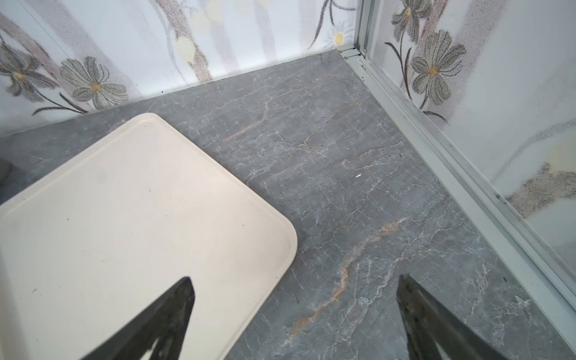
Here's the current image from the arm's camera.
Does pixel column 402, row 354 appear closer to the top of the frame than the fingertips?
no
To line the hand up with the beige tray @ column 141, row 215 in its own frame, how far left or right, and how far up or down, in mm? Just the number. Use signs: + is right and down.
(-214, 87)
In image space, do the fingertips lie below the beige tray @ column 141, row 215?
yes
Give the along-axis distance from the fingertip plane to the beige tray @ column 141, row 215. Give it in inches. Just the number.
6.5
